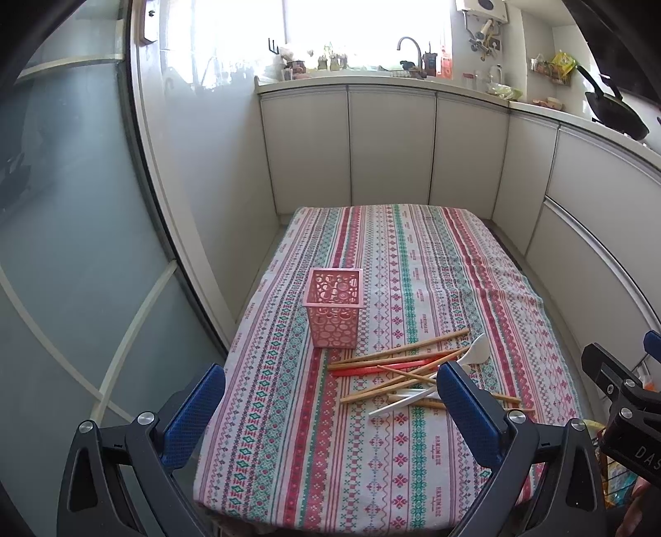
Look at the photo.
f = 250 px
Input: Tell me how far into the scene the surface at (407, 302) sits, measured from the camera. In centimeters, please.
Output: around 45.4 cm
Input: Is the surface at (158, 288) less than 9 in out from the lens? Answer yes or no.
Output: no
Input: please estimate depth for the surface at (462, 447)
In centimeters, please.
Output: around 25.5 cm
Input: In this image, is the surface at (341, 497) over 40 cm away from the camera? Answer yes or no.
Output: no
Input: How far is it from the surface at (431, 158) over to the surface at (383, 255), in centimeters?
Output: around 81.6 cm
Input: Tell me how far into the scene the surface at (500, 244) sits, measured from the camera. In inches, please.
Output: around 46.3 in
